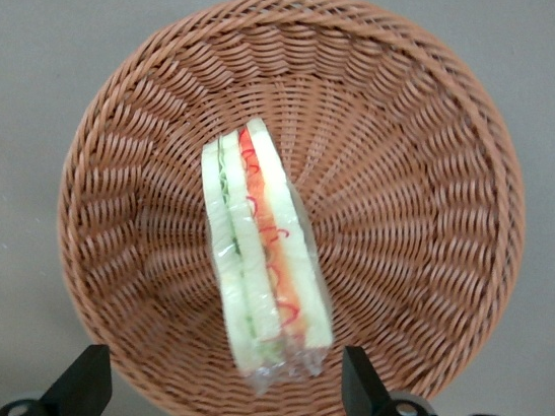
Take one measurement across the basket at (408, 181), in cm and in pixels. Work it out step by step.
Physical size ≈ 29.0 cm
Edge pixels: (77, 308), (503, 123)
Size in pixels = √((503 - 77)² + (308 - 123)²) = 464 px
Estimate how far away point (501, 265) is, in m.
0.243
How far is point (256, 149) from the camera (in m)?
0.231
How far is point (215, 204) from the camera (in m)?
0.226
